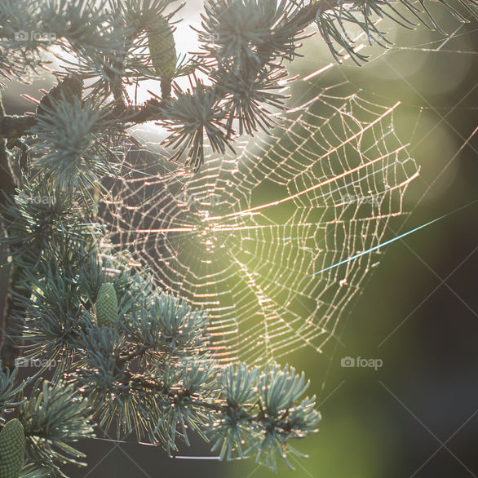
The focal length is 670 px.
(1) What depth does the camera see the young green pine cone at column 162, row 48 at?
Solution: 40 cm
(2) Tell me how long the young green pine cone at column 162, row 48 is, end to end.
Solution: 4 cm
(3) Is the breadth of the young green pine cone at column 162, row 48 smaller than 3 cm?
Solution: yes
